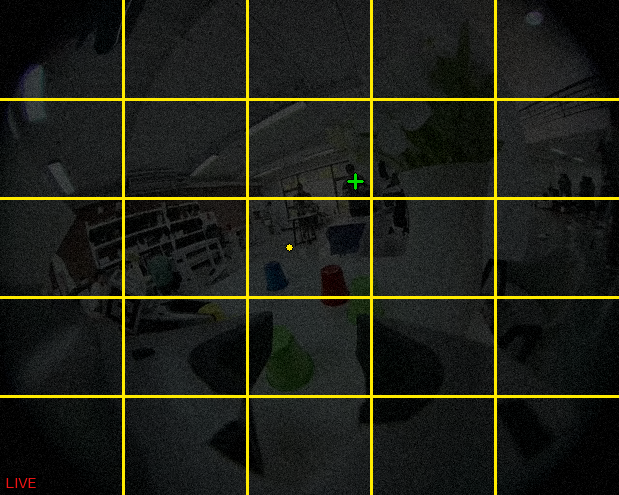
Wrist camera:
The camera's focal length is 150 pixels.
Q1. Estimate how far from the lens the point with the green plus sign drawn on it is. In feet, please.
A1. 8.4 ft.

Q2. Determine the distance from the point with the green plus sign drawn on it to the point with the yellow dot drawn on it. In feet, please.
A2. 7.6 ft.

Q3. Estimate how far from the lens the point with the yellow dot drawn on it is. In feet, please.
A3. 12.6 ft.

